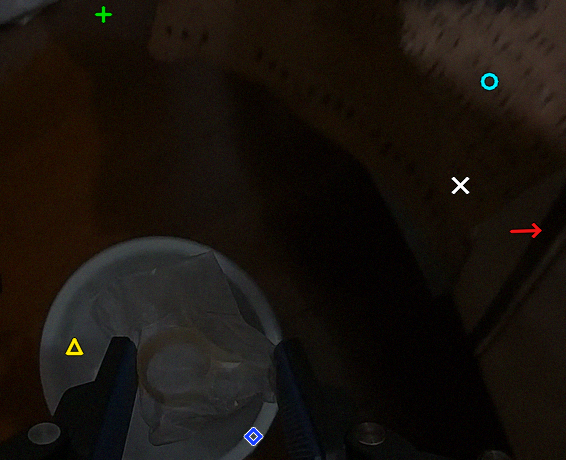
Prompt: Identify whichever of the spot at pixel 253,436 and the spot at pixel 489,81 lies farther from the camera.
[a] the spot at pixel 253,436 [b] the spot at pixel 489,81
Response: a

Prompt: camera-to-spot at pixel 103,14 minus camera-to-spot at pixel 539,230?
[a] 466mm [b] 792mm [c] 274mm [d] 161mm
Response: a

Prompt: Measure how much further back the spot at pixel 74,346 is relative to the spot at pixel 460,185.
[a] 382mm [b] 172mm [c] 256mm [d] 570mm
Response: b

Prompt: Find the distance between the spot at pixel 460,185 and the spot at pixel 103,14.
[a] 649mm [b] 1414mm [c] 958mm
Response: a

